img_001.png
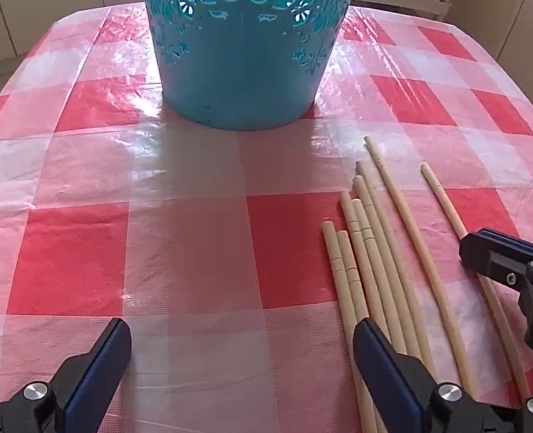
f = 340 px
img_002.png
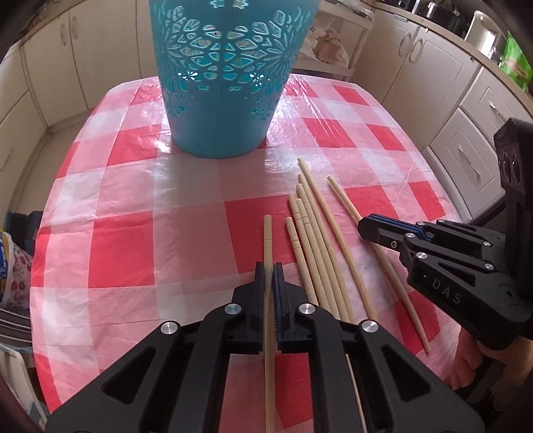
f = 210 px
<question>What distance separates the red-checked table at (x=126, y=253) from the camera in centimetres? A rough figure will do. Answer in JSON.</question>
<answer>{"result_cm": 12}</answer>
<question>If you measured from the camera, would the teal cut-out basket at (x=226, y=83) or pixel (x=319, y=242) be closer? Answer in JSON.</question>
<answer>{"result": "teal cut-out basket at (x=226, y=83)"}</answer>
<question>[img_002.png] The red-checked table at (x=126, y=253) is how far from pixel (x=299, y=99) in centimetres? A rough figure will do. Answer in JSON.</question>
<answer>{"result_cm": 28}</answer>
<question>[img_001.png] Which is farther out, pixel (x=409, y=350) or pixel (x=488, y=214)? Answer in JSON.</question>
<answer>{"result": "pixel (x=488, y=214)"}</answer>
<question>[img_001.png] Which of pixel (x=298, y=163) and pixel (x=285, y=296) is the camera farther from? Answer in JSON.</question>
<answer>{"result": "pixel (x=298, y=163)"}</answer>
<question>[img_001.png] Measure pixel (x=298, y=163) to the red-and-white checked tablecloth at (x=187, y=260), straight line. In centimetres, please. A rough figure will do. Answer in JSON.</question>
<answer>{"result_cm": 8}</answer>
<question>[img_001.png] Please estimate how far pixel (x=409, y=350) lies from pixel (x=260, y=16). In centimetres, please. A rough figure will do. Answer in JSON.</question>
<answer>{"result_cm": 15}</answer>
